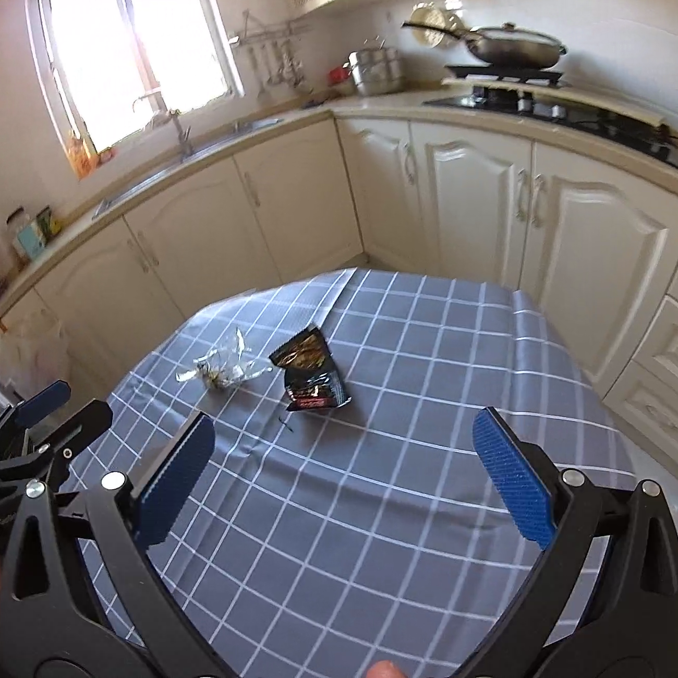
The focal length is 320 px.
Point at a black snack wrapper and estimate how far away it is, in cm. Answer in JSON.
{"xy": [314, 385], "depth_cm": 26.4}
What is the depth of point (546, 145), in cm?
52.4
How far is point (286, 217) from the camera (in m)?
1.203
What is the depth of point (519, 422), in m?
0.208
